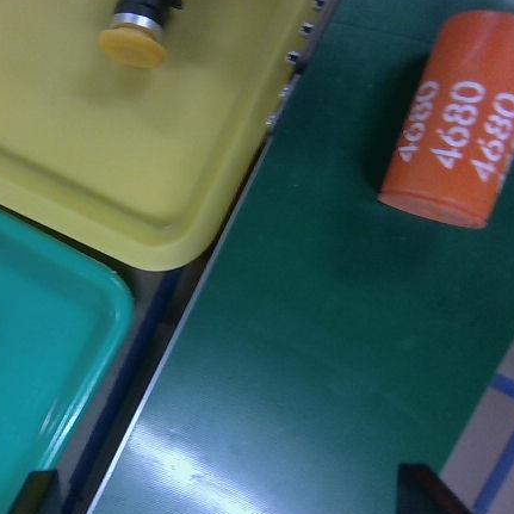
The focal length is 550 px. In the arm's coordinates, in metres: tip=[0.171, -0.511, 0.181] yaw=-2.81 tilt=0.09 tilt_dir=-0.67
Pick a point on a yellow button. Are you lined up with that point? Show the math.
Yellow button: pixel (127, 44)
Spot straight below the gripper: (221, 390)
Offset right in the picture: about -0.048 m
Offset up in the picture: about 0.185 m
Picture right, in the arm's axes = (cos(yaw), sin(yaw)) = (cos(-2.81), sin(-2.81)) = (-0.946, -0.326)
Picture up, in the arm's axes = (-sin(yaw), cos(yaw)) = (0.326, -0.946)
Move = offset right * picture right + offset up * picture up = -0.048 * (-0.946, -0.326) + 0.185 * (0.326, -0.946) = (0.106, -0.159) m
Goal = tip + move = (0.171, -0.511) + (0.106, -0.159) = (0.277, -0.670) m
Length of the move = sqrt(0.106^2 + (-0.159)^2) = 0.191 m
Lined up (within 0.02 m)? 0.191 >= 0.02, so no
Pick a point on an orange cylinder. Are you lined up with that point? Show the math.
Orange cylinder: pixel (487, 66)
Spot straight below the gripper: (221, 390)
Offset right in the picture: about 0.107 m
Offset up in the picture: about 0.140 m
Picture right, in the arm's axes = (cos(yaw), sin(yaw)) = (cos(-2.81), sin(-2.81)) = (-0.946, -0.326)
Picture up, in the arm's axes = (-sin(yaw), cos(yaw)) = (0.326, -0.946)
Move = offset right * picture right + offset up * picture up = 0.107 * (-0.946, -0.326) + 0.140 * (0.326, -0.946) = (-0.056, -0.167) m
Goal = tip + move = (0.171, -0.511) + (-0.056, -0.167) = (0.115, -0.678) m
Length of the move = sqrt((-0.056)^2 + (-0.167)^2) = 0.176 m
Lined up (within 0.02 m)? 0.176 >= 0.02, so no
